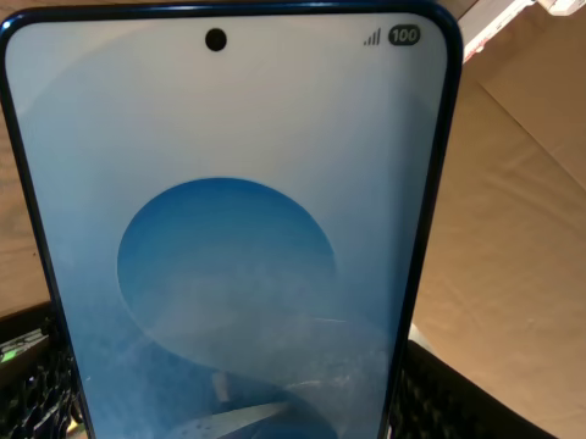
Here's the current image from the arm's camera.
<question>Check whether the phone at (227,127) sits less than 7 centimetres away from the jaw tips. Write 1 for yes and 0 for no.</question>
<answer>1</answer>
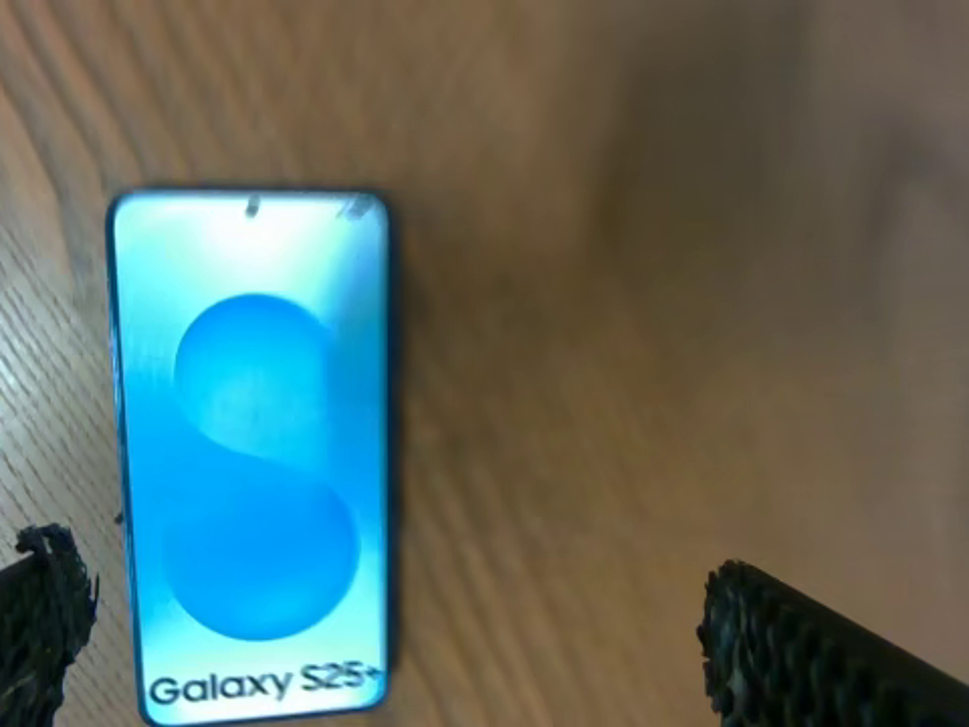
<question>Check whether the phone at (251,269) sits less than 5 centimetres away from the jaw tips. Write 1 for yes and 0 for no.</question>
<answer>0</answer>
